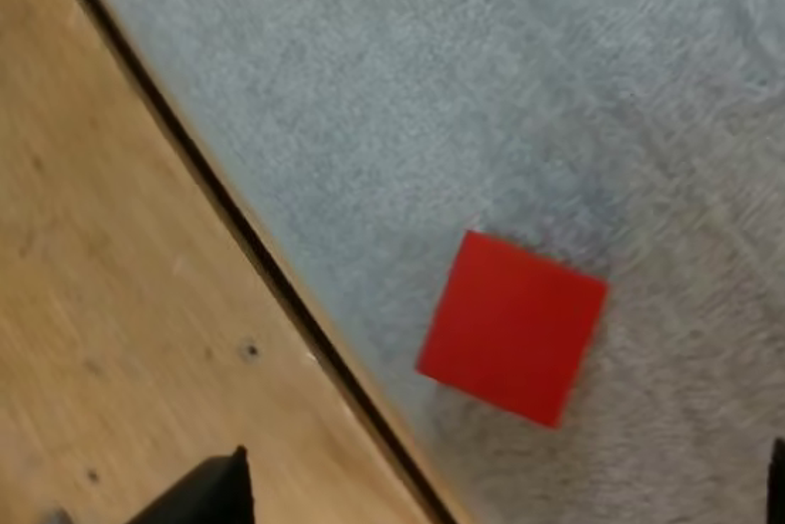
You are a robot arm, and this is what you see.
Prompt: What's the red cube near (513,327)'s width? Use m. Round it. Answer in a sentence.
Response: The breadth of the red cube near (513,327) is about 0.04 metres.

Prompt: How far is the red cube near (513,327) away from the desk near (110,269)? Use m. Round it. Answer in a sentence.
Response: The desk near (110,269) lies at a distance from the red cube near (513,327) of about 0.14 metres.

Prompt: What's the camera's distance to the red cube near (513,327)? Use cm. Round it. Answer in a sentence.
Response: From where the picture was taken, the red cube near (513,327) is about 22 centimetres away.

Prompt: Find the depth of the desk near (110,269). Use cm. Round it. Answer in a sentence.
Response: In this image, the depth of the desk near (110,269) is roughly 28 centimetres.

